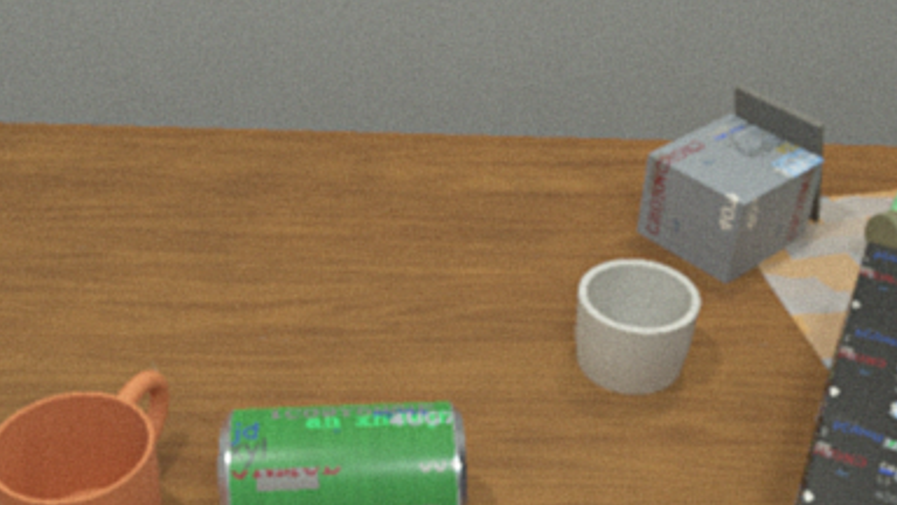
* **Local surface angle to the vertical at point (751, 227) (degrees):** 1
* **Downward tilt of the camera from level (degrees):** 35
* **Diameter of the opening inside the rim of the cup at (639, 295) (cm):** 6.0
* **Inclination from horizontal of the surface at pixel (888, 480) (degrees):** 0
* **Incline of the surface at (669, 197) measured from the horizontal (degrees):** 90
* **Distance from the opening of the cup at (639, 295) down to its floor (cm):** 4.4
